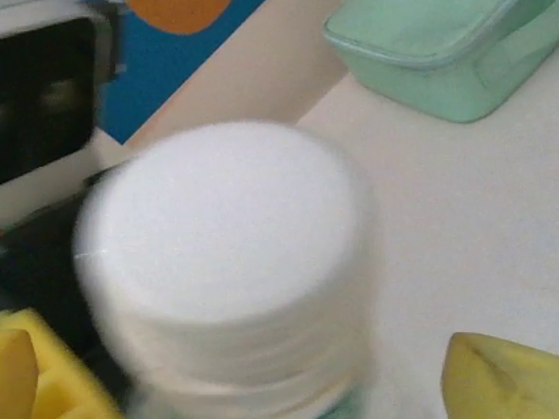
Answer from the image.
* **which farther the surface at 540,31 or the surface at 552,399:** the surface at 540,31
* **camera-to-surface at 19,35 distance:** 4.3 inches
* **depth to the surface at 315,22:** 28.2 inches
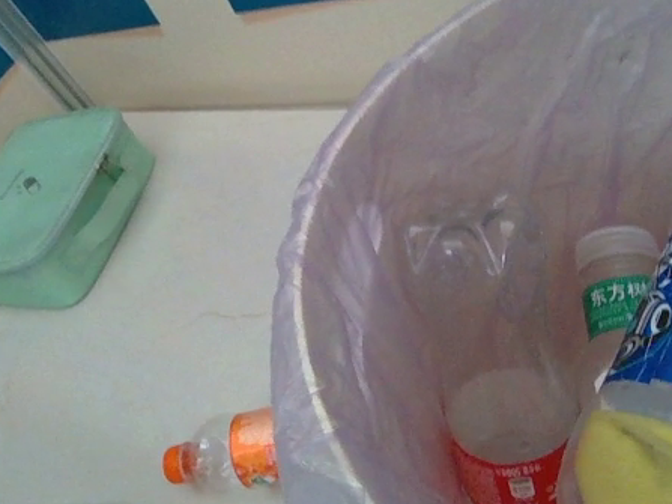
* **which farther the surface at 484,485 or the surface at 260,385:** the surface at 260,385
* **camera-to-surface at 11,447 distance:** 23.0 inches
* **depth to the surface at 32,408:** 23.9 inches
